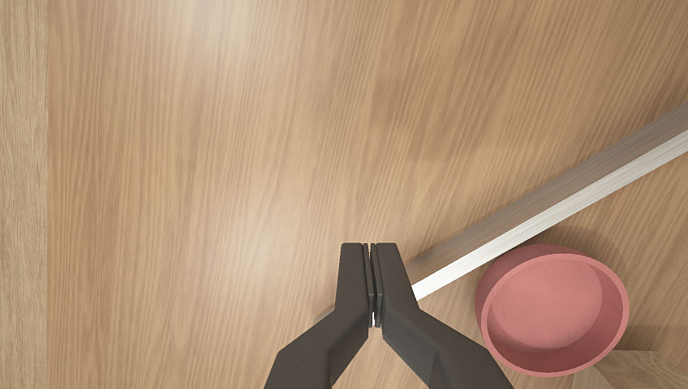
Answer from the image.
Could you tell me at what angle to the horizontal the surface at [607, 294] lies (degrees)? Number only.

82

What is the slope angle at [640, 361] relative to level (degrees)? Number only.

90

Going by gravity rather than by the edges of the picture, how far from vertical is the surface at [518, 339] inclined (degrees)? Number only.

90

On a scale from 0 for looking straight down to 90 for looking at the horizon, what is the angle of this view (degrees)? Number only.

15

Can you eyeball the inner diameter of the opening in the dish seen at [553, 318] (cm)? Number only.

6.7

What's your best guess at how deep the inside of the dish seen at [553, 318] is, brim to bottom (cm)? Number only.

1.3

